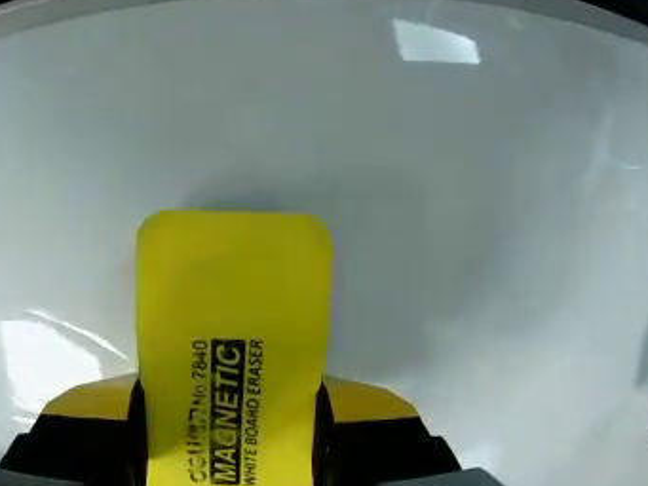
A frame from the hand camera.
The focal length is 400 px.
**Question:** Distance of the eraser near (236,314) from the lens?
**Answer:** approx. 9 cm

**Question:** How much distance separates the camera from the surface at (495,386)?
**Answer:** approx. 15 cm

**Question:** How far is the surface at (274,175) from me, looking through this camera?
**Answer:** approx. 13 cm

